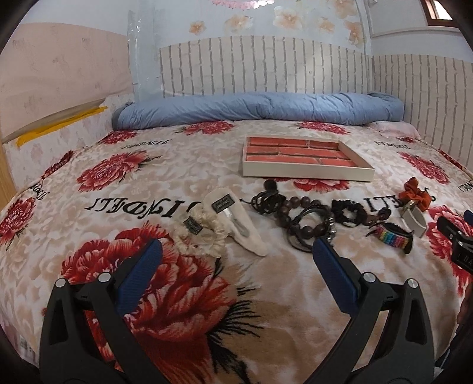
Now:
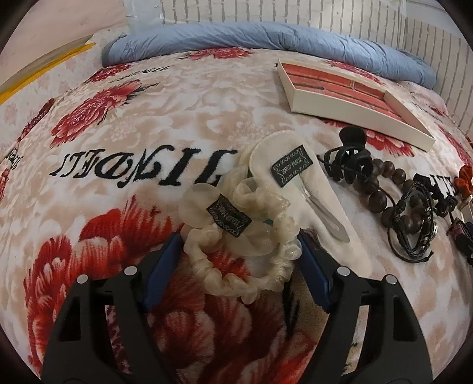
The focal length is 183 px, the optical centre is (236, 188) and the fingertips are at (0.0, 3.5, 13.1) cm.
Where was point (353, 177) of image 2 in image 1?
[267, 209]
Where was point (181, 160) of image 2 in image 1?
[174, 206]
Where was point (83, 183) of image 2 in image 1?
[114, 215]
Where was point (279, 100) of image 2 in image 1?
[238, 169]
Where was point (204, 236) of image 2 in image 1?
[181, 232]
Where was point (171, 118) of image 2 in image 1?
[169, 183]
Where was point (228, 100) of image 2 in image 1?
[204, 171]
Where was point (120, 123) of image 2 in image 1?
[136, 183]
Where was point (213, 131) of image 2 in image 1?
[193, 191]
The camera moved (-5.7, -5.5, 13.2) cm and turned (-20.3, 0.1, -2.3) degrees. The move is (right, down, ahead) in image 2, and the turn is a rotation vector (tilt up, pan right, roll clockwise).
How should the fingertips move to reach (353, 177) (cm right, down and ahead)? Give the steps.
Same point in image 1: (267, 209)
Lens distortion: too large to triangulate
Depth ≈ 14.1 cm
Right of the camera ≈ 10.6 cm
Down from the camera ≈ -1.0 cm
Offset = (right, down, depth) - fingertips = (10.6, -1.0, 14.1) - (0.0, 3.5, 13.1) = (10.6, -4.5, 1.0) cm
Would the fingertips close on that exact spot? no
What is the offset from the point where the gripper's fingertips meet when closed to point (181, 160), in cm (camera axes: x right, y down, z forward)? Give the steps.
Same point in image 1: (174, 206)
Lens distortion: too large to triangulate
Depth ≈ 16.8 cm
Right of the camera ≈ -5.2 cm
Down from the camera ≈ -2.7 cm
Offset = (right, down, depth) - fingertips = (-5.2, -2.7, 16.8) - (0.0, 3.5, 13.1) = (-5.2, -6.2, 3.7) cm
Would the fingertips close on that exact spot? no
